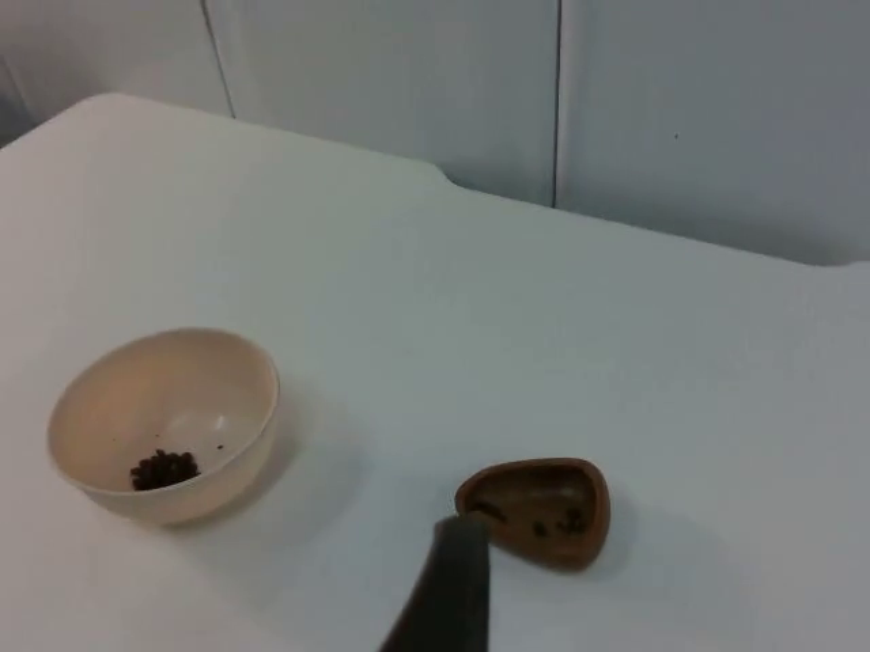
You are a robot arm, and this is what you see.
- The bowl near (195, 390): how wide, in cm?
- 14.3 cm
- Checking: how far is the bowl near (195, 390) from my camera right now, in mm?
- I'd say 600 mm.
